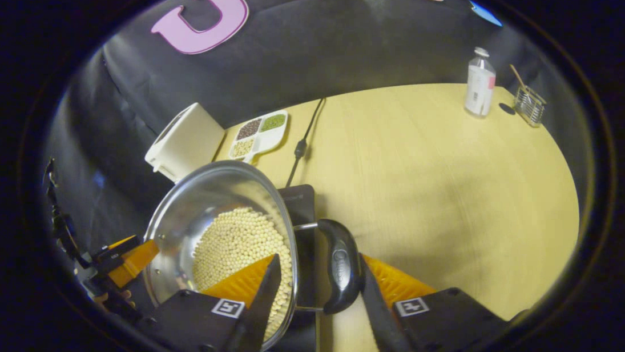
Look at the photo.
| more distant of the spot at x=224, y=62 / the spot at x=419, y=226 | spot at x=224, y=62 |
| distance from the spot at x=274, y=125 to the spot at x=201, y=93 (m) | 0.256 |
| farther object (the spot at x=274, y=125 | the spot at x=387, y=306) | spot at x=274, y=125 |
